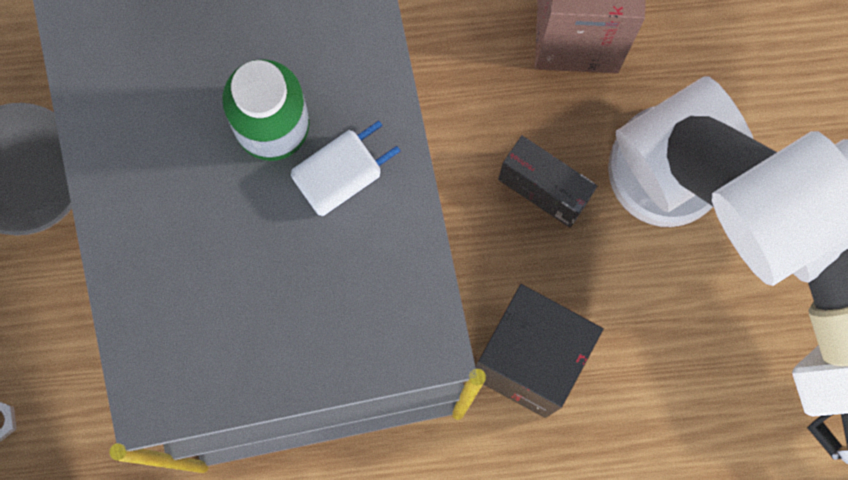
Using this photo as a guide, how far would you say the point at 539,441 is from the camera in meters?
1.727

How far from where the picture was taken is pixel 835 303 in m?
1.544

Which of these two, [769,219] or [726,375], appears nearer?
[769,219]

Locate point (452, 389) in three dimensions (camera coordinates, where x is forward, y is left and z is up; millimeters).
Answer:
(1472, -21, -108)

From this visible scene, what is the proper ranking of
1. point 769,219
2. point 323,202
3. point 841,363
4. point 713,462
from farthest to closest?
point 713,462, point 841,363, point 769,219, point 323,202

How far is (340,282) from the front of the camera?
48.69 inches

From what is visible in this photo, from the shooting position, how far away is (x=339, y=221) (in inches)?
48.88

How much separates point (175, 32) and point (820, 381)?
0.610 m

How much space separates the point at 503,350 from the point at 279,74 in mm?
462

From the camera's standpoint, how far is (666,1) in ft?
5.829

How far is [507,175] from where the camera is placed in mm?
1706

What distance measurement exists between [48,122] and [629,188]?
0.496 metres

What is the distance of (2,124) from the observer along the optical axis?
1735 mm

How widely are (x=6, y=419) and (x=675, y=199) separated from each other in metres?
0.587

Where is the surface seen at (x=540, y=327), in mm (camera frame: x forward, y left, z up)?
(1545, -88, -66)

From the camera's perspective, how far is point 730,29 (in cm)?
177.4

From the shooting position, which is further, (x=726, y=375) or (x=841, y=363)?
(x=726, y=375)

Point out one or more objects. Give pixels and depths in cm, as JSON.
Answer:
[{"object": "plug", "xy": [339, 170], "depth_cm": 122.2}, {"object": "box", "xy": [546, 181], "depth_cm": 166.4}]
